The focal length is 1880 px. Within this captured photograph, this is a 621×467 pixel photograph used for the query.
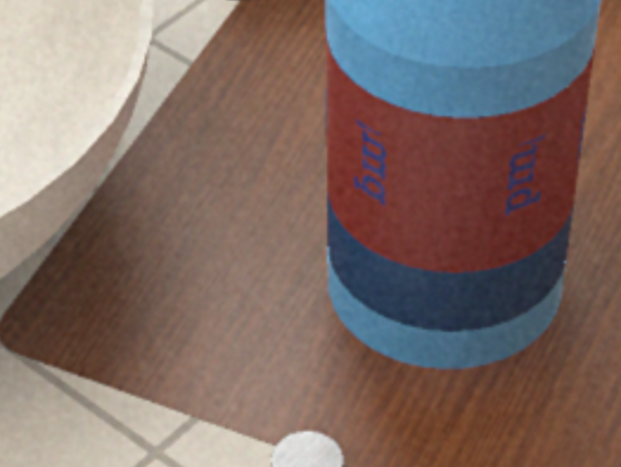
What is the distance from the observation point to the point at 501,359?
501 millimetres

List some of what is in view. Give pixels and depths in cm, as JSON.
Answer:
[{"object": "bottle", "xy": [456, 91], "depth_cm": 43.0}, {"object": "coin", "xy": [306, 461], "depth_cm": 47.6}]

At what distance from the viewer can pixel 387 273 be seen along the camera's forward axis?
0.480m

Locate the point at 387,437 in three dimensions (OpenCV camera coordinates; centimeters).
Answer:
(2.0, 5.3, 48.3)

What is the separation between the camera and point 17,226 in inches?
18.03

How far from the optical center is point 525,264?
0.478 metres

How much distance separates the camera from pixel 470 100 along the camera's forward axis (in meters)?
0.432

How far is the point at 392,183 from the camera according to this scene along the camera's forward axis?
0.457m

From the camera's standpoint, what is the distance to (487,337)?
0.492 metres

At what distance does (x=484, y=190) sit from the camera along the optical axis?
453 mm
